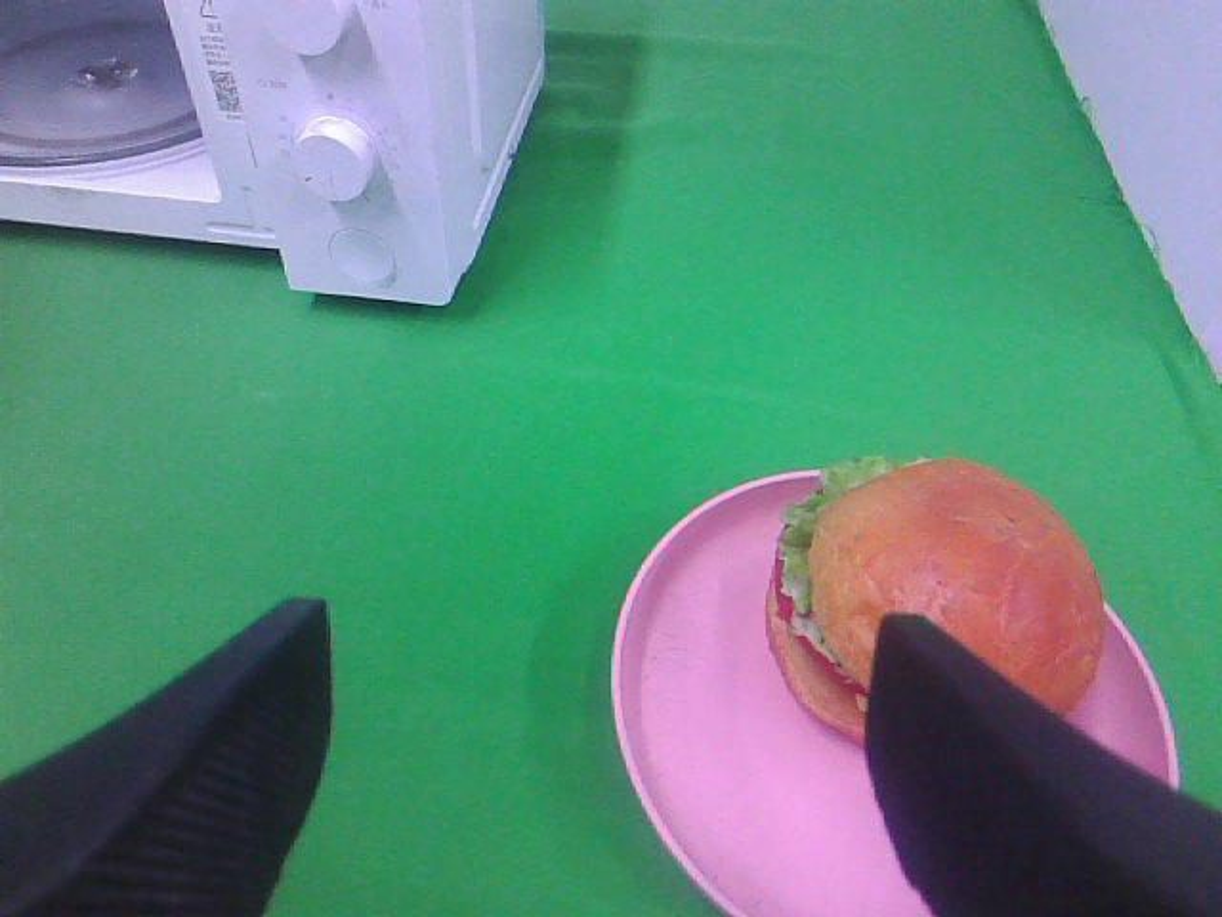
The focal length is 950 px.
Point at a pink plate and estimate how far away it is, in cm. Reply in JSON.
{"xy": [707, 719], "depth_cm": 36.7}
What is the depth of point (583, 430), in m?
0.487
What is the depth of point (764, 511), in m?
0.422
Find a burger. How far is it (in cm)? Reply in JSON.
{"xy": [938, 589], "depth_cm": 30.6}
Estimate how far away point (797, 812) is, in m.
0.345
